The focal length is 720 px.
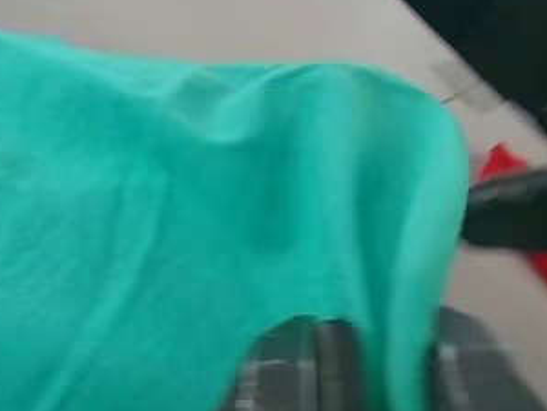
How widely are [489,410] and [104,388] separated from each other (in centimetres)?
5.9

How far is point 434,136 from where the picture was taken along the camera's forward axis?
0.114 m

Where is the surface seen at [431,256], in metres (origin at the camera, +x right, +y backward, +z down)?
(0.020, -0.092, 0.007)

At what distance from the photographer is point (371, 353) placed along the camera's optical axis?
3.08 inches

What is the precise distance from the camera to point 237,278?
116 mm

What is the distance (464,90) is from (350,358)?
0.568 m

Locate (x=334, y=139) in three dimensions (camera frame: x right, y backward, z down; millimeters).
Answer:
(9, -113, -10)

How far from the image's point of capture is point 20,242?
11.8 cm

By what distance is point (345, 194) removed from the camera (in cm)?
10.5

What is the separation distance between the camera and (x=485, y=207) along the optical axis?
191 millimetres

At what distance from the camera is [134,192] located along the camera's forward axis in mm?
129

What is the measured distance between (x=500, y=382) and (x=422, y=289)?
0.059 ft

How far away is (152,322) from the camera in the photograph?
11.1 centimetres

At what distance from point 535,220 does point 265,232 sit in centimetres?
10.8

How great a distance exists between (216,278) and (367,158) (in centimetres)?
3.1

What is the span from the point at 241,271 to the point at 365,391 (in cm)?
5.0

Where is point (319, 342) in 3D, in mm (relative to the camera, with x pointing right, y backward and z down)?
(5, -75, 14)

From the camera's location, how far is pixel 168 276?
117 millimetres
